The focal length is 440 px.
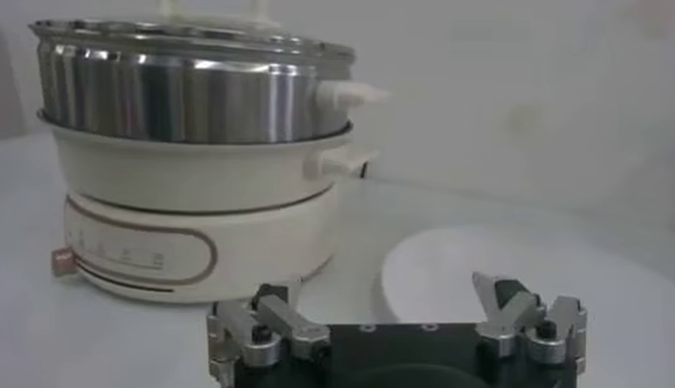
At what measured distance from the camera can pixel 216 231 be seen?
14.28 inches

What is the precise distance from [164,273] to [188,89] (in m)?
0.154

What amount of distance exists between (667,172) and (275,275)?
62.7 centimetres

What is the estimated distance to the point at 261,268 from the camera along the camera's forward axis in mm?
388

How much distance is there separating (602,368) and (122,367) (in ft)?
1.199

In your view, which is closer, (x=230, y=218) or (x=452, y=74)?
(x=230, y=218)

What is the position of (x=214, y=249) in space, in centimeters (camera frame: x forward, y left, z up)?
(36.8, 10.1, -4.6)

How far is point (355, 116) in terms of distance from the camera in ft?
2.524

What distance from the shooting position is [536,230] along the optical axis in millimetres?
614

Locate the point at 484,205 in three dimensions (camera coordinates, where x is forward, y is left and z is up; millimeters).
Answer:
(697, -241, -18)

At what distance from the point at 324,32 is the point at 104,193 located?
0.503 meters

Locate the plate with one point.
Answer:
(471, 279)

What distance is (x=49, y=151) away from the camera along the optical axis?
2.723 feet

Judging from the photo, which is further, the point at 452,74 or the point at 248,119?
the point at 452,74

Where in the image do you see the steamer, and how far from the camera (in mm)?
[197, 185], 351 mm

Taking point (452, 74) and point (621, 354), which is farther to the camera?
point (452, 74)

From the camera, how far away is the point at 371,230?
0.579 m

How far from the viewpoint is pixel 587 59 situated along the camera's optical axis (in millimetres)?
625

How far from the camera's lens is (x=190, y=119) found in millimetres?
332
